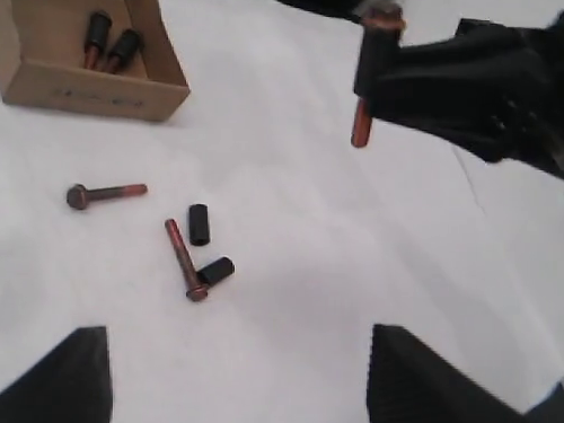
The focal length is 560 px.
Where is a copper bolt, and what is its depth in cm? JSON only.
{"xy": [195, 288], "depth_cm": 46.6}
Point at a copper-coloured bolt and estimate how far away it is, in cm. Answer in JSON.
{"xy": [80, 196], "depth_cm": 43.3}
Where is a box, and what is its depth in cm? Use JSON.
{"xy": [35, 11], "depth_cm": 49.8}
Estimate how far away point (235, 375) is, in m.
0.468
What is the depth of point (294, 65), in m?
0.727
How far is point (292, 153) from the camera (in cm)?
64.4
